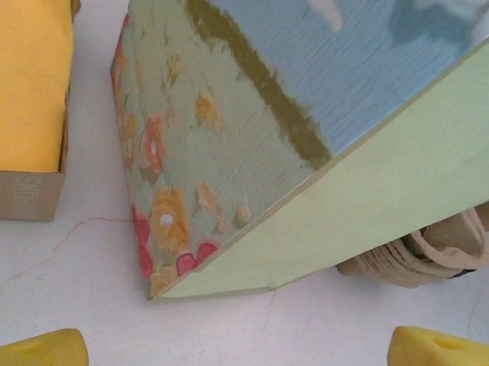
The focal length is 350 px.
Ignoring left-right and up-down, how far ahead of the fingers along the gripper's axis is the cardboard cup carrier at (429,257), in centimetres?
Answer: ~15.4 cm.
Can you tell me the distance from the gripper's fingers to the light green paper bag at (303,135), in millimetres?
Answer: ~78 mm.
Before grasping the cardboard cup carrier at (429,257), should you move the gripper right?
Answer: Yes.
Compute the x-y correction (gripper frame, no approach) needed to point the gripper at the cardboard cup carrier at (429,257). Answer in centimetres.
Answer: 14.6 cm right and 7.0 cm down.
